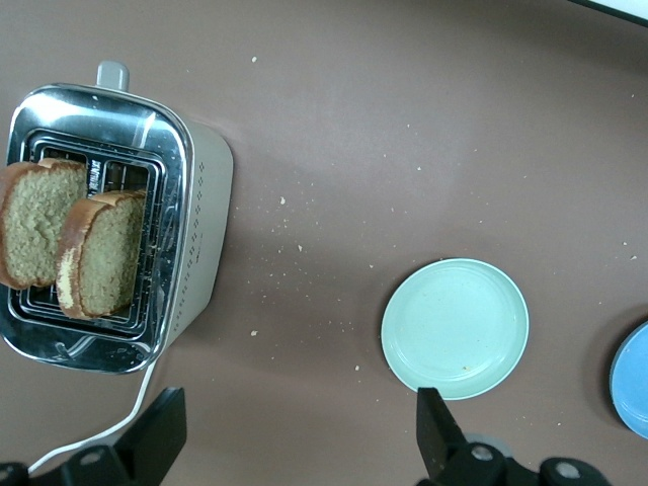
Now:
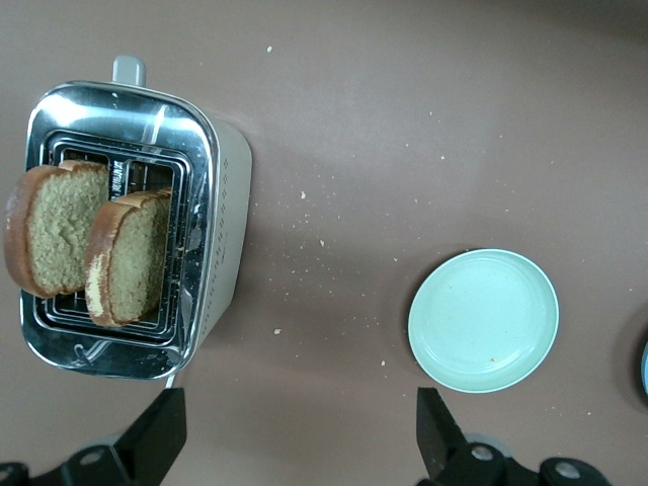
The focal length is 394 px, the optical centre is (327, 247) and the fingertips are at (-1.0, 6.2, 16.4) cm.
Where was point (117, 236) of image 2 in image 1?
[90, 231]
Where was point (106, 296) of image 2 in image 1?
[77, 288]
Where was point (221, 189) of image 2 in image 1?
[195, 191]
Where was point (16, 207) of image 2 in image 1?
out of view
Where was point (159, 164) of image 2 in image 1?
[136, 165]
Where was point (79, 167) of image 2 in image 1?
[58, 165]
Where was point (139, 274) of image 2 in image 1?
[113, 270]
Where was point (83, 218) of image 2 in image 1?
[60, 214]
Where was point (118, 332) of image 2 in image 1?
[90, 326]
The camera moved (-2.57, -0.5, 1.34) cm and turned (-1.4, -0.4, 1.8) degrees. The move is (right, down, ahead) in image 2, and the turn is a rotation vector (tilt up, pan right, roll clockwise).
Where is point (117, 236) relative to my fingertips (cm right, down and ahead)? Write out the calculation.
Match in image 1: (90, 231)
Lens distortion: small
With the camera's turn undone = (90, 231) rotated by (1.4, 0.4, -1.8) degrees = (93, 229)
Parallax in x = 93 − 117 = -24 px
Pixels from centre = 93 − 327 = -234 px
Depth = (focal length × move right − pixels from centre × move ahead) / parallax = (394 × (-2.57) − (-234) × 1.34) / (-24) = (-1012.58 − (-313.56)) / (-24) = -699.02 / (-24) = 29.1 cm
Right of the camera = (x − centre x) × depth / focal length = (117 − 327) × 29.1 / 394 = -15.5 cm
Down from the camera = (y − centre y) × depth / focal length = (236 − 247) × 29.1 / 394 = -0.8 cm
From the fingertips = (right, down, depth) − fingertips = (-15.5, -0.8, 29.1) − (-1.0, 6.2, 16.4) = (-14.5, -7.0, 12.7) cm
Would closing now pinch that exact spot? no
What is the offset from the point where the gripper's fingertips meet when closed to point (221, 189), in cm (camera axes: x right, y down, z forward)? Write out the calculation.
Match in image 1: (195, 191)
Lens distortion: small
With the camera's turn undone = (195, 191) rotated by (1.4, 0.4, -1.8) degrees = (196, 185)
Parallax in x = 196 − 221 = -25 px
Pixels from centre = 196 − 327 = -131 px
Depth = (focal length × move right − pixels from centre × move ahead) / parallax = (394 × (-2.57) − (-131) × 1.34) / (-25) = (-1012.58 − (-175.54)) / (-25) = -837.04 / (-25) = 33.5 cm
Right of the camera = (x − centre x) × depth / focal length = (221 − 327) × 33.5 / 394 = -9.0 cm
Down from the camera = (y − centre y) × depth / focal length = (189 − 247) × 33.5 / 394 = -4.9 cm
From the fingertips = (right, down, depth) − fingertips = (-9.0, -4.9, 33.5) − (-1.0, 6.2, 16.4) = (-8.0, -11.1, 17.1) cm
Would closing now pinch that exact spot? no
